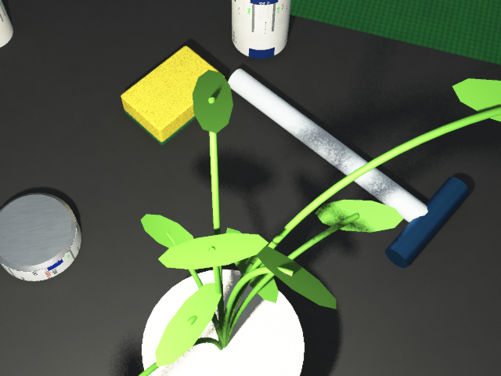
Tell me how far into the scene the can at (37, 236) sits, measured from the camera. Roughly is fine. 705 millimeters
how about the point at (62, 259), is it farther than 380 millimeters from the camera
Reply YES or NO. YES
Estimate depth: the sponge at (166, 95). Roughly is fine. 787 millimeters
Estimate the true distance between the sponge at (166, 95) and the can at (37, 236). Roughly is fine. 205 millimeters
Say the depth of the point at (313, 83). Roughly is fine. 838 millimeters
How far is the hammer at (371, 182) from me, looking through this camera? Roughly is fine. 753 millimeters
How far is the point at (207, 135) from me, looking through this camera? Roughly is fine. 803 millimeters
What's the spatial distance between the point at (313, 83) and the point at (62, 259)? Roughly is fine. 347 millimeters
